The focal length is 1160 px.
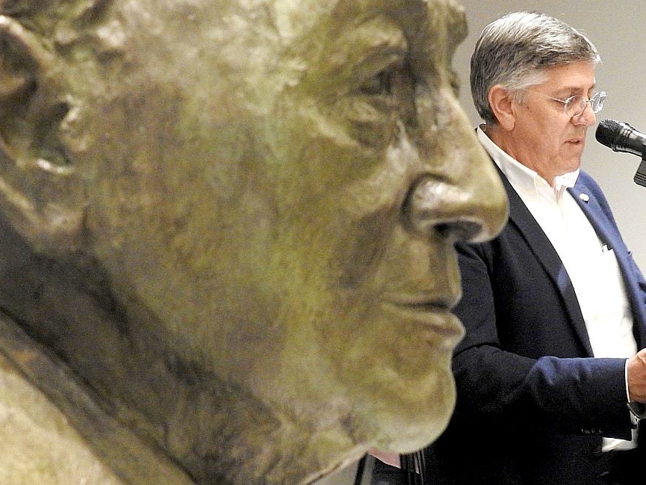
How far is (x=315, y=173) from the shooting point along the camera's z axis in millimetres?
711

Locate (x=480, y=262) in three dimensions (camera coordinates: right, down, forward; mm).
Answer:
(258, 33, 1886)

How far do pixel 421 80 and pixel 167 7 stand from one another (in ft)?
0.58

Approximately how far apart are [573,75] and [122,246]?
1.56 meters

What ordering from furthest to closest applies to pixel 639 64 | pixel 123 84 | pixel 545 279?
pixel 639 64 > pixel 545 279 > pixel 123 84

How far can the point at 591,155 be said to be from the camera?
354 centimetres

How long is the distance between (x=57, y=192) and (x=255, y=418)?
196 mm

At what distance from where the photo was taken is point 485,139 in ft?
7.12

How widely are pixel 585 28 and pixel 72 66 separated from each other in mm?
3072

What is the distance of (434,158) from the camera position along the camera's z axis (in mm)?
756

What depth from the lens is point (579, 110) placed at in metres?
2.12

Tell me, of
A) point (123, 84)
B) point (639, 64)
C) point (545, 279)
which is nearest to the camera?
point (123, 84)

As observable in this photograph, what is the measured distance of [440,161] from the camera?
76cm

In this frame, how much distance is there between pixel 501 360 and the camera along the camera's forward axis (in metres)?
1.83

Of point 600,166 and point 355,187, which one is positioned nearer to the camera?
point 355,187

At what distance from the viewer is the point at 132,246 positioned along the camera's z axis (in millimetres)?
710

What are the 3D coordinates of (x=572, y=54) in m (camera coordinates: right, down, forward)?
(0.46, -0.35, 2.12)

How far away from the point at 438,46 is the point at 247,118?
152mm

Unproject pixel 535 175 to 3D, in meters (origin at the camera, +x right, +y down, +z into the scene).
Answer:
(0.39, -0.12, 2.09)

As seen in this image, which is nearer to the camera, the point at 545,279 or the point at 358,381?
the point at 358,381

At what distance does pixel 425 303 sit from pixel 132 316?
189mm

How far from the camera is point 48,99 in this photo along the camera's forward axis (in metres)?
0.70
